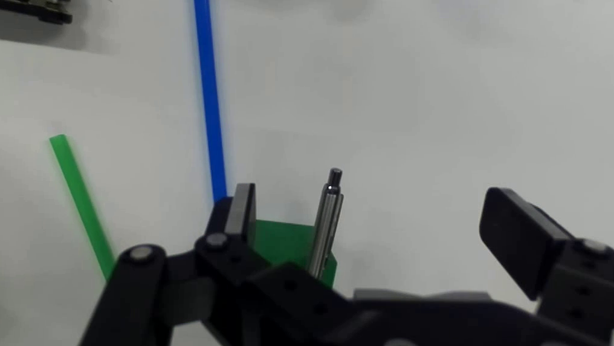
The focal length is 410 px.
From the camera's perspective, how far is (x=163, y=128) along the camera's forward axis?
0.227m

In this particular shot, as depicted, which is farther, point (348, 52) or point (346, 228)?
point (346, 228)

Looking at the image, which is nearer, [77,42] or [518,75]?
[77,42]

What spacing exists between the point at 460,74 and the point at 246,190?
161mm

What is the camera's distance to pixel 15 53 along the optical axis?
0.205 metres

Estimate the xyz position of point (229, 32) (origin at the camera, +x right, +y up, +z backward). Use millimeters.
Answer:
(-42, 77, -221)

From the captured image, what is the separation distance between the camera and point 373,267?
26.9 centimetres

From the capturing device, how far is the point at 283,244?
0.747 ft

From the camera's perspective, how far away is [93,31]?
209 mm

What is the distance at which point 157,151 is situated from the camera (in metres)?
0.229

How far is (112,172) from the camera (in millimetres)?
228

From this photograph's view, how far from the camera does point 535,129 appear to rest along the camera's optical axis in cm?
26.4

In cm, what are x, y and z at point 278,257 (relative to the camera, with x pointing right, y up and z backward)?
(-1.5, -4.3, -21.3)

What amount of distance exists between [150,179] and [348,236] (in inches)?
4.89

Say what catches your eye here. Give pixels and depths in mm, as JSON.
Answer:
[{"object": "blue straw", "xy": [206, 80], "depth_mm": 222}]

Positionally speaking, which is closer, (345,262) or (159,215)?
(159,215)

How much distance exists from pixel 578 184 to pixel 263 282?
0.261m

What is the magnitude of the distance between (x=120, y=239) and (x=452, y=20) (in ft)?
0.754
